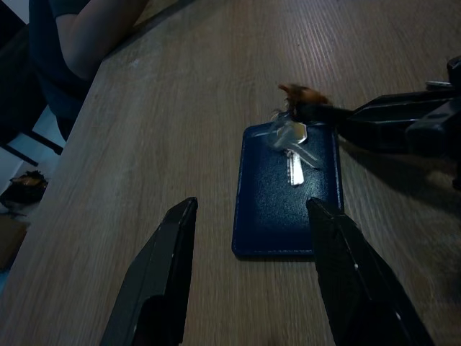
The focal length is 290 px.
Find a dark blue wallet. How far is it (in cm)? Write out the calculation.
Position in the image: (271, 220)
Endpoints: (238, 190), (341, 191)
Apparent size = sqrt((341 - 238)**2 + (191 - 190)**2) = 103 px
Physical size ~ 7.5 cm
Distance from the camera = focal length * physical size / apparent size = 290 * 7.5 / 103 = 21.1 cm
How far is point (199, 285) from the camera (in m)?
0.196
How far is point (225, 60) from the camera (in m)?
0.333
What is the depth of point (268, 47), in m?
0.310
